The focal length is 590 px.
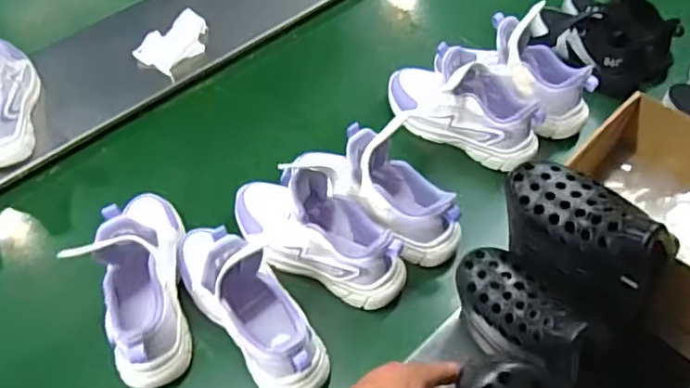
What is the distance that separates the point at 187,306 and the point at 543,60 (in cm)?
61.6

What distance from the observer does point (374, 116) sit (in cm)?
92.0

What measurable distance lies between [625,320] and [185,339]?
0.470 meters

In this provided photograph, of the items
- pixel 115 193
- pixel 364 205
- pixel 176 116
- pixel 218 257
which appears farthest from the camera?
pixel 176 116

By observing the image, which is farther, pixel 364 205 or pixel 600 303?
pixel 364 205

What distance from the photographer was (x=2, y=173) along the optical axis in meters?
0.827

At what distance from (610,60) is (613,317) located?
20.32 inches

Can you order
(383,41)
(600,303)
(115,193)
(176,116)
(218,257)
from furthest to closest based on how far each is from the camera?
(383,41) → (176,116) → (115,193) → (218,257) → (600,303)

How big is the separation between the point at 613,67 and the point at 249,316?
67.8 centimetres

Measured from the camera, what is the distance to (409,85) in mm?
897

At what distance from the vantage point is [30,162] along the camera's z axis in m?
0.851

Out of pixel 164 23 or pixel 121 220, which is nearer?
pixel 121 220

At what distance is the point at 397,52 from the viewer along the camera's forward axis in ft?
3.355

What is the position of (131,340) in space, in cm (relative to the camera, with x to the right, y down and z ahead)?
(-21.8, 14.9, 59.9)

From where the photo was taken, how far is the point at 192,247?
2.418 feet

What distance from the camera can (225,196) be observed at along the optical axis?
33.55 inches

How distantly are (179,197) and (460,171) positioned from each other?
16.70 inches

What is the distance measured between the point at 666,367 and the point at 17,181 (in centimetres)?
86.8

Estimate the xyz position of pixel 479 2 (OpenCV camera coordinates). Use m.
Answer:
(0.256, -0.366, 1.120)

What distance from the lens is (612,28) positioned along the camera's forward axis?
0.925 meters

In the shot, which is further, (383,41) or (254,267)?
(383,41)

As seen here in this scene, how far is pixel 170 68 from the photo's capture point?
3.140ft

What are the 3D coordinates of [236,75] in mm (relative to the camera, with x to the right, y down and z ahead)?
(-181, -197, 977)
